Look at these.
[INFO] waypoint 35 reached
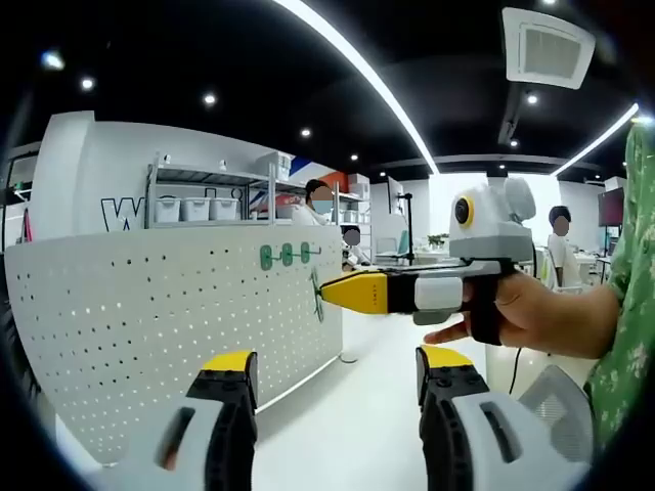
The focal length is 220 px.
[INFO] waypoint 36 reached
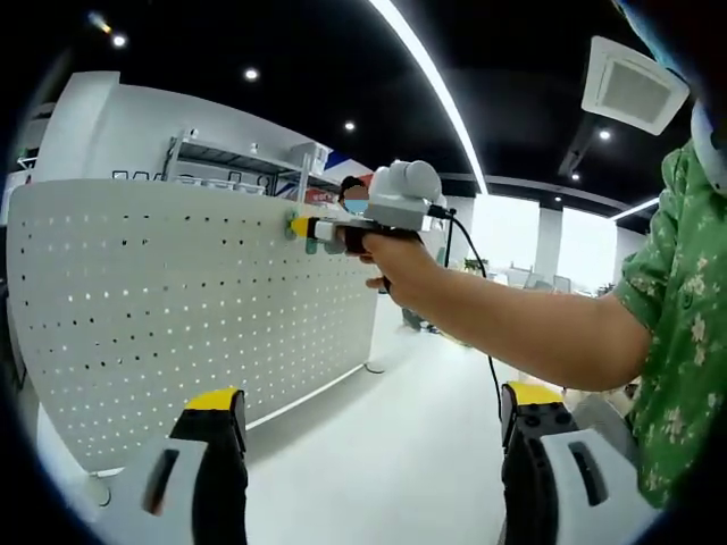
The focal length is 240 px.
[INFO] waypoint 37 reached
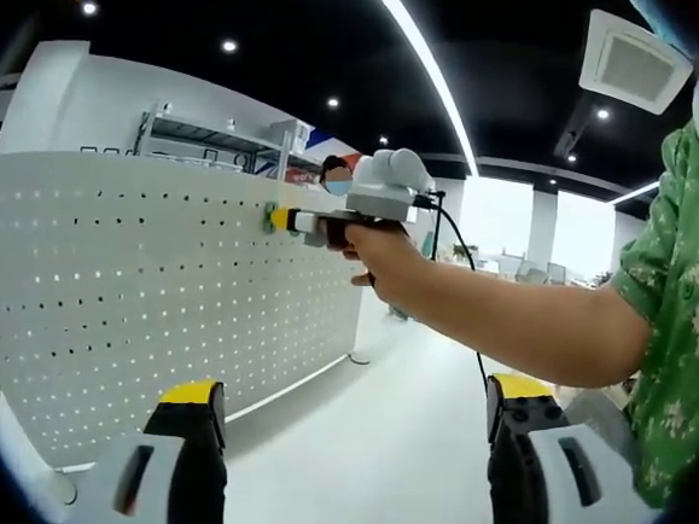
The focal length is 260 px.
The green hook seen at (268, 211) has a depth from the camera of 0.33 metres.
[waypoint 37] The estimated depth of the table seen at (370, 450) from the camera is 0.31 metres.
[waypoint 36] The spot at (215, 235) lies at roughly 0.24 metres from the camera.
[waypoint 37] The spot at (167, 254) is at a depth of 0.22 metres.
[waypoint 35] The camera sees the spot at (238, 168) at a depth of 2.84 metres.
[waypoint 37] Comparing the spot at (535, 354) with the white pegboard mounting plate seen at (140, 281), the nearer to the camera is the spot at (535, 354).
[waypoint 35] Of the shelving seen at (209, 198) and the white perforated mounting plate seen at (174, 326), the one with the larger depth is the shelving.
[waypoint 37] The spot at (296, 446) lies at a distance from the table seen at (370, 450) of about 0.11 metres.
